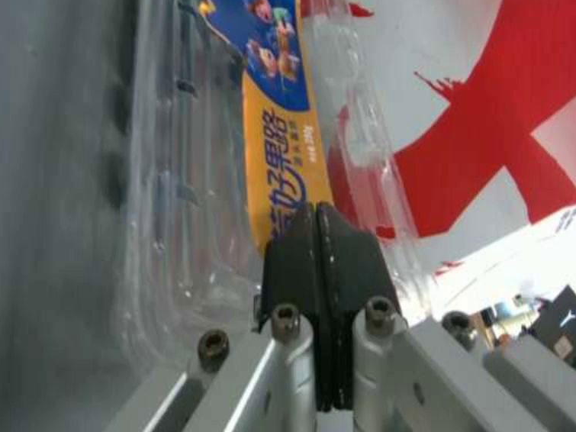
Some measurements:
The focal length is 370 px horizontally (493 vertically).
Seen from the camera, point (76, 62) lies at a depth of 13 cm.
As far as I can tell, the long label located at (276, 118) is 16 cm from the camera.
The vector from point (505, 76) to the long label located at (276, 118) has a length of 17 cm.
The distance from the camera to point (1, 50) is 11 cm.
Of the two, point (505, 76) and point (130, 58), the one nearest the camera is point (130, 58).
